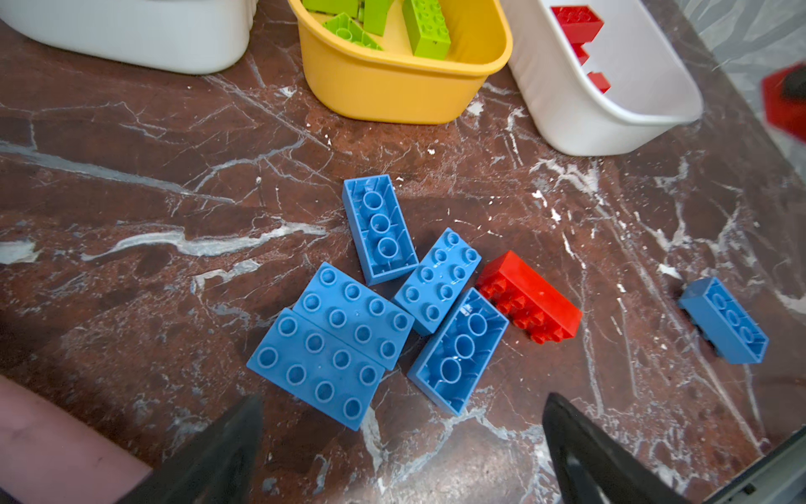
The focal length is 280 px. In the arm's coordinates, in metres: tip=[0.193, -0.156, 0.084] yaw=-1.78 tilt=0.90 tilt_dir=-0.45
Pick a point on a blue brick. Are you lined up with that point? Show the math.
Blue brick: pixel (382, 237)
Spot straight below the gripper: (366, 402)
Offset right in the picture: about 0.008 m
Offset up in the picture: about 0.090 m
Picture right, in the arm's axes = (cos(yaw), sin(yaw)) = (cos(-1.78), sin(-1.78)) = (-0.208, -0.978)
Picture up, in the arm's axes = (-sin(yaw), cos(yaw)) = (0.978, -0.208)
Move = offset right * picture right + offset up * picture up = 0.008 * (-0.208, -0.978) + 0.090 * (0.978, -0.208) = (0.086, -0.027) m
Target = tip + move = (0.193, -0.156) + (0.086, -0.027) = (0.279, -0.183) m
Length of the move = sqrt(0.086^2 + (-0.027)^2) = 0.090 m
Lined up (within 0.02 m)? 0.090 >= 0.02, so no
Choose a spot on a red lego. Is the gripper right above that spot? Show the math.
Red lego: pixel (516, 289)
Spot straight below the gripper: (366, 402)
Offset right in the picture: about 0.096 m
Offset up in the picture: about 0.060 m
Picture right, in the arm's axes = (cos(yaw), sin(yaw)) = (cos(-1.78), sin(-1.78)) = (-0.208, -0.978)
Picture up, in the arm's axes = (-sin(yaw), cos(yaw)) = (0.978, -0.208)
Move = offset right * picture right + offset up * picture up = 0.096 * (-0.208, -0.978) + 0.060 * (0.978, -0.208) = (0.039, -0.106) m
Target = tip + move = (0.193, -0.156) + (0.039, -0.106) = (0.232, -0.262) m
Length of the move = sqrt(0.039^2 + (-0.106)^2) = 0.113 m
Lined up (within 0.02 m)? 0.113 >= 0.02, so no
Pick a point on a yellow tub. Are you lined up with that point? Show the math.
Yellow tub: pixel (390, 86)
Spot straight below the gripper: (366, 402)
Offset right in the picture: about 0.005 m
Offset up in the picture: about 0.184 m
Picture right, in the arm's axes = (cos(yaw), sin(yaw)) = (cos(-1.78), sin(-1.78)) = (-0.208, -0.978)
Picture up, in the arm's axes = (-sin(yaw), cos(yaw)) = (0.978, -0.208)
Move = offset right * picture right + offset up * picture up = 0.005 * (-0.208, -0.978) + 0.184 * (0.978, -0.208) = (0.179, -0.043) m
Target = tip + move = (0.193, -0.156) + (0.179, -0.043) = (0.372, -0.199) m
Length of the move = sqrt(0.179^2 + (-0.043)^2) = 0.184 m
Lined up (within 0.02 m)? 0.184 >= 0.02, so no
